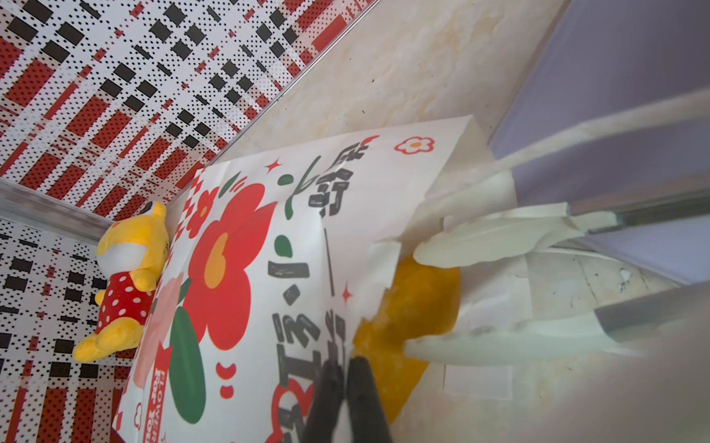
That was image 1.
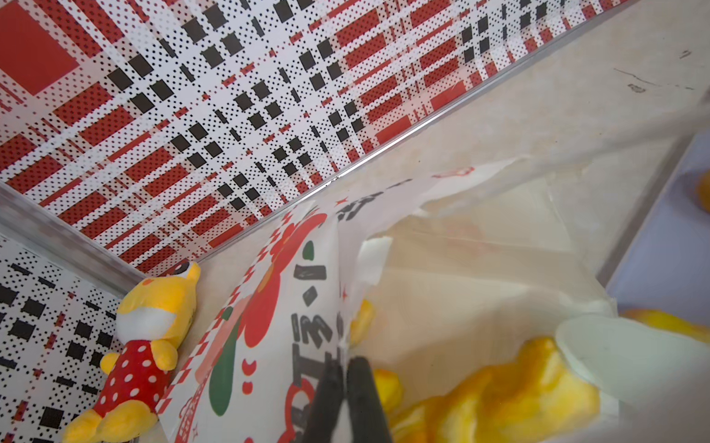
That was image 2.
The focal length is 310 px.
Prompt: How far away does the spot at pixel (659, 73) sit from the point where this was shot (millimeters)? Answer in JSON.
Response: {"answer_mm": 389}

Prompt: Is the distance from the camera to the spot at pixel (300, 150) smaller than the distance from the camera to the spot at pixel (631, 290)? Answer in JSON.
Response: {"answer": false}

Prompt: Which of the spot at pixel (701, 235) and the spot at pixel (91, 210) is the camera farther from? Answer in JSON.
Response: {"answer": "spot at pixel (91, 210)"}

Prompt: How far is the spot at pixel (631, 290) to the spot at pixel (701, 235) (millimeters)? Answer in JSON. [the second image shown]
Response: {"answer_mm": 77}

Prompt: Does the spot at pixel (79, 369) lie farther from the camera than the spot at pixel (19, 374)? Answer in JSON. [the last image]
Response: {"answer": true}

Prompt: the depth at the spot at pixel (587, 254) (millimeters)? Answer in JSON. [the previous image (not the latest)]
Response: {"answer_mm": 224}

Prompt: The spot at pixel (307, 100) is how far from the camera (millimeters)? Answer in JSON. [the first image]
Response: {"answer_mm": 462}

